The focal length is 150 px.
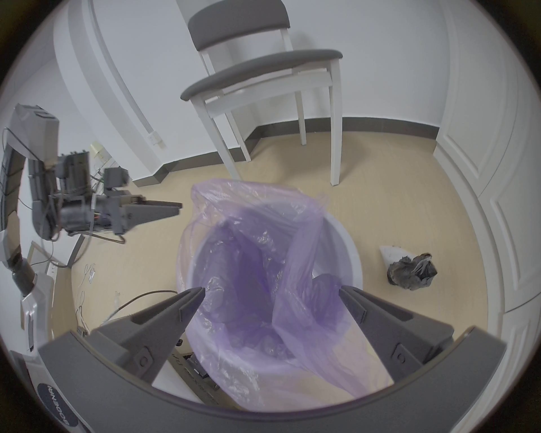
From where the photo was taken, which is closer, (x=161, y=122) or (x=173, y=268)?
(x=173, y=268)

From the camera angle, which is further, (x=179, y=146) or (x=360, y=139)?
(x=179, y=146)

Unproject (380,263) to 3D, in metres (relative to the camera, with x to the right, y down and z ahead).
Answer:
(0.301, 0.126, 0.331)

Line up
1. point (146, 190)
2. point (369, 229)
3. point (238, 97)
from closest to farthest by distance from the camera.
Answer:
point (238, 97) → point (369, 229) → point (146, 190)

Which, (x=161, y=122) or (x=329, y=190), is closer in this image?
(x=329, y=190)

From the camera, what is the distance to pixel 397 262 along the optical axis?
0.770 feet

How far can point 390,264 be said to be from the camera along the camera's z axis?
28.7 cm

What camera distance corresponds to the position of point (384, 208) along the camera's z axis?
418 millimetres

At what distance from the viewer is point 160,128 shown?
0.726 m

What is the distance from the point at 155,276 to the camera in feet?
1.620

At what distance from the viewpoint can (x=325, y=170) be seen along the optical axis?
0.595m

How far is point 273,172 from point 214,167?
43.8 cm

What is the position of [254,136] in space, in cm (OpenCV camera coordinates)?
(-10.4, -52.6, 87.6)

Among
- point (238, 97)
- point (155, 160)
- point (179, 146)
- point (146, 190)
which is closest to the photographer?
point (238, 97)

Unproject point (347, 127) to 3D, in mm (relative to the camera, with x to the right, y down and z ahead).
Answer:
(471, -542, 736)

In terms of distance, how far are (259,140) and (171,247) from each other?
0.848 m

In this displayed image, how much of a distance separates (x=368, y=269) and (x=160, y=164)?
148.9cm

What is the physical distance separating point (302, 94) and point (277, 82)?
1.926 ft

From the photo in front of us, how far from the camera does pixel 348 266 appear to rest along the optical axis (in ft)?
0.500

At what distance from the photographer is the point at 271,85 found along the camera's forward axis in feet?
0.859

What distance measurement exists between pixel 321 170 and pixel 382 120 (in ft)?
1.854

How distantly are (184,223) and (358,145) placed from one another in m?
0.968

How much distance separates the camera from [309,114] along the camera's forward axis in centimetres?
75.5
